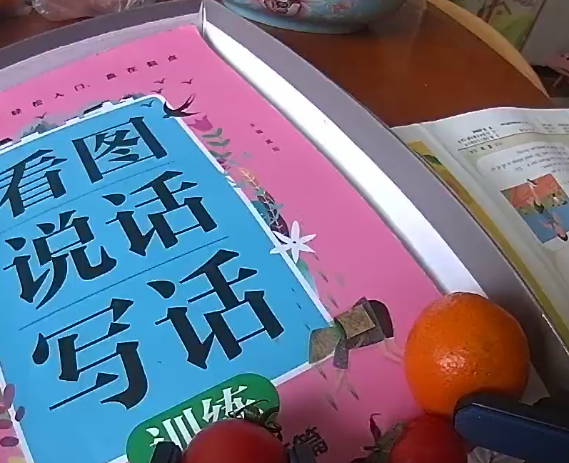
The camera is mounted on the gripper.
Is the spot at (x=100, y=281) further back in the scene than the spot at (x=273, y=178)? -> Nope
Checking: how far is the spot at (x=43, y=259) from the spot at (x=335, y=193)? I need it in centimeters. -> 12.4 cm
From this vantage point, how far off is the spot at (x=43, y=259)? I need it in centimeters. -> 15.2 cm
